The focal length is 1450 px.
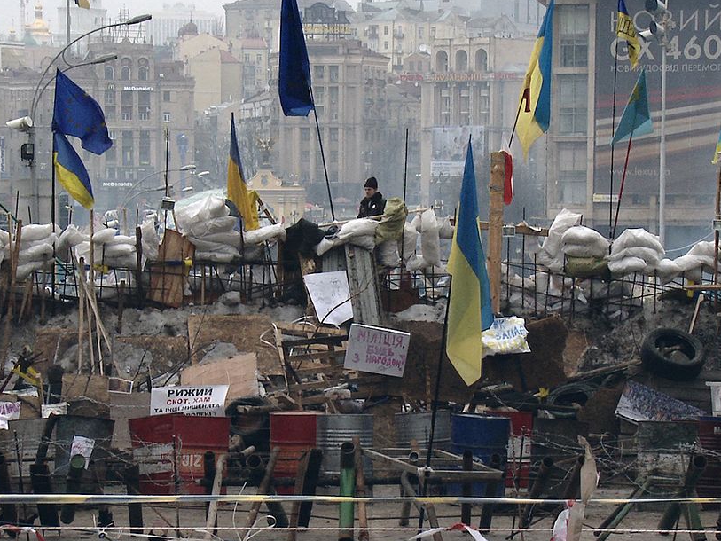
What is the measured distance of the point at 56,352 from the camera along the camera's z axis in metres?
19.7

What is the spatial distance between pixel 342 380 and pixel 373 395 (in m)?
0.83

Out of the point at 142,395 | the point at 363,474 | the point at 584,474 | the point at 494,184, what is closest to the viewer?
the point at 584,474

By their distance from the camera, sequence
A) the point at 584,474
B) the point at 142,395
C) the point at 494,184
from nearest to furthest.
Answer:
the point at 584,474, the point at 142,395, the point at 494,184

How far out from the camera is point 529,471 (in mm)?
13944

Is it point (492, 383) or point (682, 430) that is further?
point (492, 383)

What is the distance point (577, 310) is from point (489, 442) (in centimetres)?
752

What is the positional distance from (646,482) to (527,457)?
3.92 feet

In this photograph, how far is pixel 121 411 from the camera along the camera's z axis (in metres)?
15.4

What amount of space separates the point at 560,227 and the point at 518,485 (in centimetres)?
822

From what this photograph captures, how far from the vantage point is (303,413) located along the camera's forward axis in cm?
1401

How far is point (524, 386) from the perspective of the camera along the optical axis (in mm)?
17068

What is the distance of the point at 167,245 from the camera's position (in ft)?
68.8

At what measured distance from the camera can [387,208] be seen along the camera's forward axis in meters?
19.9

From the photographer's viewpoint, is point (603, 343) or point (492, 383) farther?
point (603, 343)

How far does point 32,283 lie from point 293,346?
4.93 m

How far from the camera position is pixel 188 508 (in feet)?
47.0

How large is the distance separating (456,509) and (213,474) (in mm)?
2518

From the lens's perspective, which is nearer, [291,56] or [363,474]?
[363,474]

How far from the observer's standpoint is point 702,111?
7648cm

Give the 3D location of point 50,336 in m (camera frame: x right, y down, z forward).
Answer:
(-4.21, 0.90, 19.81)

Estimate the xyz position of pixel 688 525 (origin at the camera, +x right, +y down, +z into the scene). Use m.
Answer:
(2.89, 2.24, 12.71)

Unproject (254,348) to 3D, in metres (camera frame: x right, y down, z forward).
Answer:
(-1.41, 1.05, 19.38)
